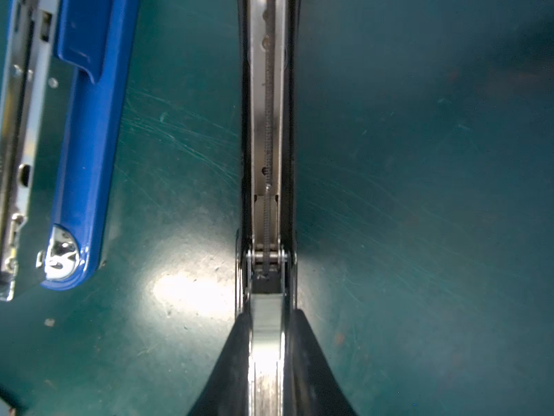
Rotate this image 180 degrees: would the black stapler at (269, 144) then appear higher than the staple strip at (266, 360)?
No.
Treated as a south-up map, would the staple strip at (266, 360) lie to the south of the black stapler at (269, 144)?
No.
